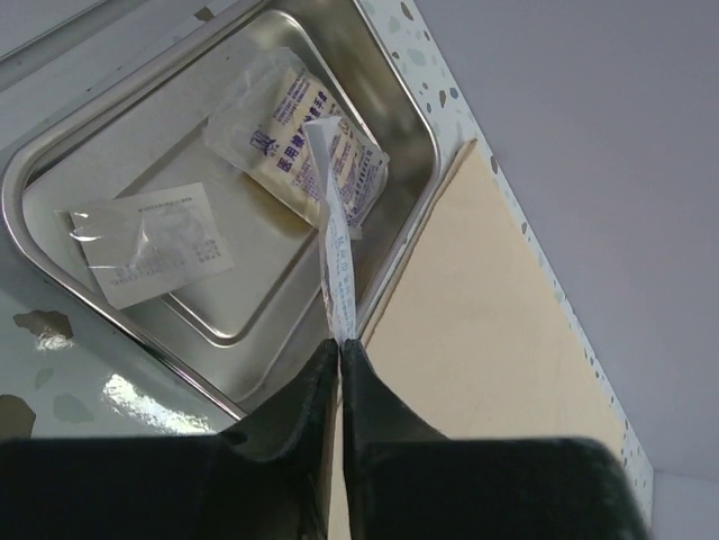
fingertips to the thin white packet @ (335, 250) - 1.3 inches.
